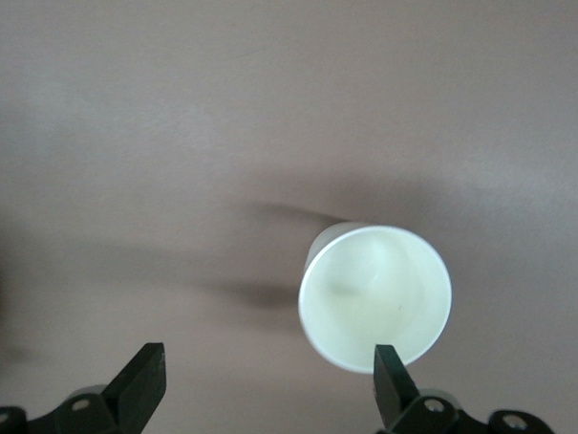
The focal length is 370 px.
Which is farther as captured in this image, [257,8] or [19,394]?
[19,394]

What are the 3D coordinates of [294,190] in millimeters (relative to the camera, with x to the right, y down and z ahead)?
(4, -18, 259)

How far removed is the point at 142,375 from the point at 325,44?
0.220m

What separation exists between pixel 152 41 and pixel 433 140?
199 millimetres

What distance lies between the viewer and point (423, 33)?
247 mm

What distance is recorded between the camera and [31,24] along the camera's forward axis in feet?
0.785

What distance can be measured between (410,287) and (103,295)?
0.695ft

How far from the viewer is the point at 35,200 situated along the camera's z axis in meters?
0.254

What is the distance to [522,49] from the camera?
25.1cm

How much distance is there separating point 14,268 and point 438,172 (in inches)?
12.05

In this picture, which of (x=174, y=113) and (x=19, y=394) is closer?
(x=174, y=113)

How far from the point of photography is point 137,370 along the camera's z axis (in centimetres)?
12.9

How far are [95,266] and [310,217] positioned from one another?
157 mm

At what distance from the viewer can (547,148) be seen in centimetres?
26.1

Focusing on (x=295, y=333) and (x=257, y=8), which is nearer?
(x=257, y=8)

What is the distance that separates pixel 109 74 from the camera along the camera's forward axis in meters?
0.245

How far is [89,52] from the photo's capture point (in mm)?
242

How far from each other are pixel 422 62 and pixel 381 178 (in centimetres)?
8.2

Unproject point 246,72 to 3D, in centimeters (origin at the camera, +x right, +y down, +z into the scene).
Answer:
(-2.8, -9.6, 24.7)

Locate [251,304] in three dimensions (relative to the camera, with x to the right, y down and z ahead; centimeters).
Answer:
(-2.7, 6.4, 26.9)

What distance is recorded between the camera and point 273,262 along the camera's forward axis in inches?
10.44
